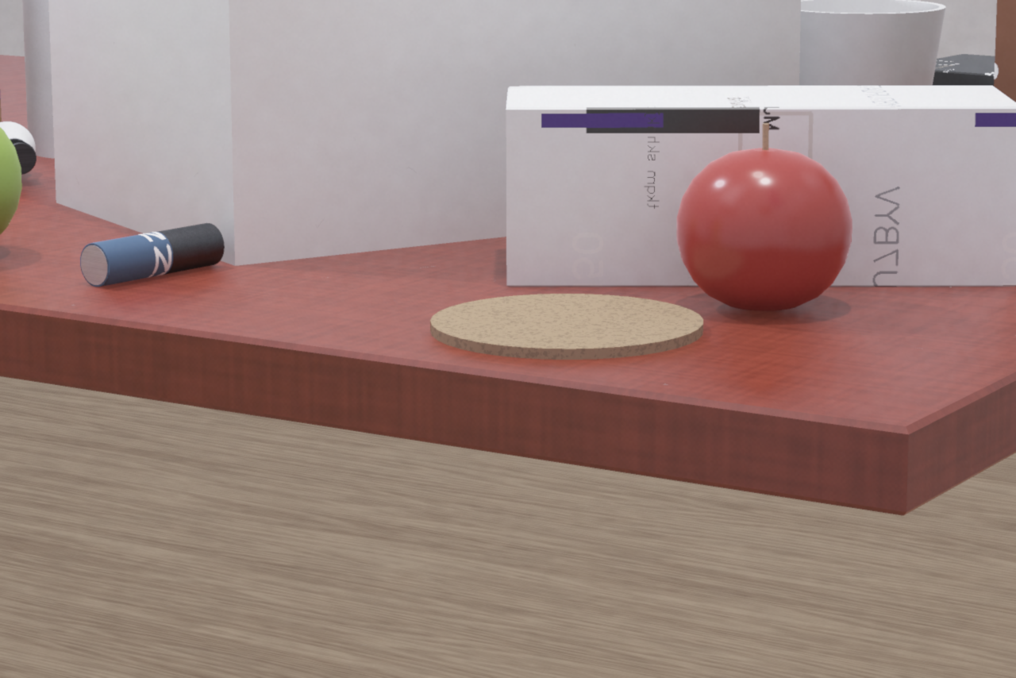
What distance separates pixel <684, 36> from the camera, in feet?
Approximately 4.2 feet.
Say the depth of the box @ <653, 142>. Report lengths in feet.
3.6 feet, roughly.
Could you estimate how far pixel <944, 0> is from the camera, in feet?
14.8 feet, roughly.
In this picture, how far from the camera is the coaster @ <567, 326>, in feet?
It's about 3.4 feet away.
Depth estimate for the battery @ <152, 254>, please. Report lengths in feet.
3.7 feet, roughly.
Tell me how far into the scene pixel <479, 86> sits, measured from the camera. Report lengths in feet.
Somewhere near 4.0 feet.
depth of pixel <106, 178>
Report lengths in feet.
I'd estimate 4.2 feet.
